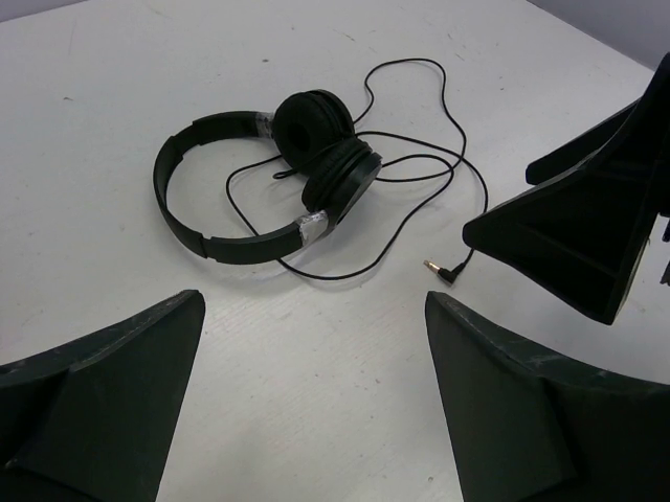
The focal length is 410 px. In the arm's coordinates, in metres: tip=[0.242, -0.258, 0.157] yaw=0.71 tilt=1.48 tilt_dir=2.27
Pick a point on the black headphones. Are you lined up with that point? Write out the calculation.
Black headphones: at (310, 128)
Spot straight below the gripper: (298, 404)
Offset right in the image ≈ -0.002 m
Offset up in the image ≈ 0.200 m
Image right, in the arm's axes = (cos(yaw), sin(yaw)) = (cos(0.71), sin(0.71)) = (0.758, 0.652)
Image up, in the arm's axes = (-sin(yaw), cos(yaw)) = (-0.652, 0.758)
Move = offset right × image right + offset up × image up = -0.002 × (0.758, 0.652) + 0.200 × (-0.652, 0.758) = (-0.132, 0.150) m
Target = tip + move = (0.242, -0.258) + (-0.132, 0.150) = (0.110, -0.108) m
Length of the move = √((-0.132)² + 0.150²) = 0.200 m
Lined up (within 0.02 m)? 0.200 ≥ 0.02, so no
